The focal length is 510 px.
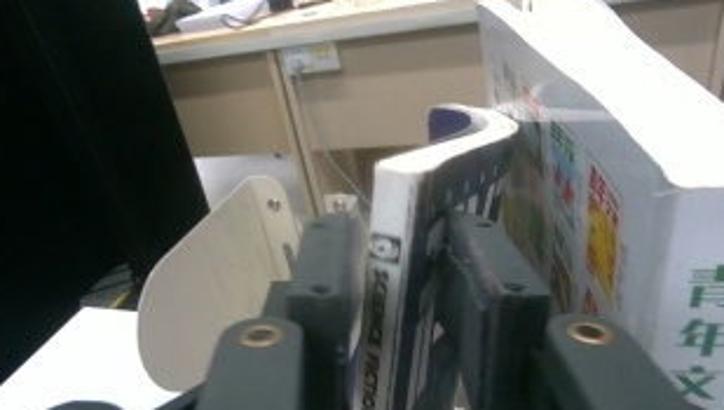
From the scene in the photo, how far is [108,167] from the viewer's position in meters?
1.386

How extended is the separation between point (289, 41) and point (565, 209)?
4.763 ft

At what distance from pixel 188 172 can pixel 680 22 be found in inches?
50.59

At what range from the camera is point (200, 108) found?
1695 mm

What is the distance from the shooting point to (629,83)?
114 millimetres

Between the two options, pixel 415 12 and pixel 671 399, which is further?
pixel 415 12

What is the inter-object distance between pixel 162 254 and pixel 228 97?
54.1 cm

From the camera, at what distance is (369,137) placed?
1606 millimetres

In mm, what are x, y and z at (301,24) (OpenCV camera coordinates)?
(-175, -515, 1464)

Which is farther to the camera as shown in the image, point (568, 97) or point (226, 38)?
point (226, 38)

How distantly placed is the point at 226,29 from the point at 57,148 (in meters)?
0.608

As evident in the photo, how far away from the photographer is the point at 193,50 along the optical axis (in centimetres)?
158.1

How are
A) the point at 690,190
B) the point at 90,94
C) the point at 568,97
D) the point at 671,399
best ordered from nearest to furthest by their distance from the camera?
1. the point at 671,399
2. the point at 690,190
3. the point at 568,97
4. the point at 90,94

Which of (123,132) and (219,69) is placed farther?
(219,69)

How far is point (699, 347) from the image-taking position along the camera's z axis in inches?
3.58

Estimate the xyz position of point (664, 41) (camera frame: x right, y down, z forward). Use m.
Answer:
(0.737, -0.400, 1.262)

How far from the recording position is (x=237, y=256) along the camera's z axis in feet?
1.068

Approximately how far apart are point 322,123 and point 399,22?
0.402 m

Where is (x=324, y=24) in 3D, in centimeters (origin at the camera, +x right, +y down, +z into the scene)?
(-10.6, -50.6, 144.1)

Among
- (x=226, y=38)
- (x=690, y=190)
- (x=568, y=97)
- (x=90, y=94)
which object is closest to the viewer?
(x=690, y=190)

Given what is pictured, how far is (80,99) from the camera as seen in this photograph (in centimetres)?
130.1

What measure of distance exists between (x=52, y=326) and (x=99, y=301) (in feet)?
0.533

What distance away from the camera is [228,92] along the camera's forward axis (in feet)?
5.352
